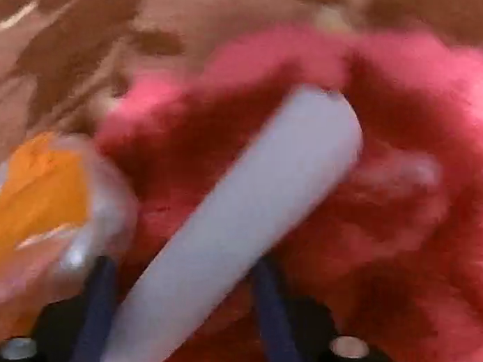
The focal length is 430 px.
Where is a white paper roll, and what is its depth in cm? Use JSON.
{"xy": [307, 148], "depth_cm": 11.3}
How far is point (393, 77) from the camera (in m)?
0.135
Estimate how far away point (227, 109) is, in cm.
15.3
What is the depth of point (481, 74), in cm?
12.2
